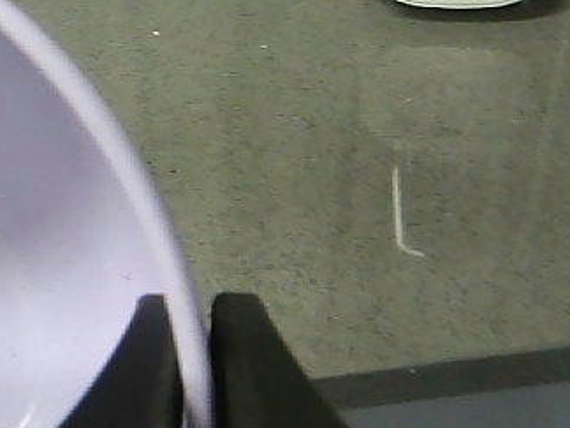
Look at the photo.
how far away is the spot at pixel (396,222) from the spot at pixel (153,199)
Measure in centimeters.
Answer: 54 centimeters.
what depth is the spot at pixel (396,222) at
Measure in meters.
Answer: 0.64 meters.
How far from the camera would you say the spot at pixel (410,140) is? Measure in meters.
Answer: 0.71 meters.
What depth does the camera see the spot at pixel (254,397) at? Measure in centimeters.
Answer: 9 centimeters.
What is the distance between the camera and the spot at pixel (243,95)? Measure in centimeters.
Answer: 77 centimeters.
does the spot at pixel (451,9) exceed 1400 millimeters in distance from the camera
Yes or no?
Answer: No.
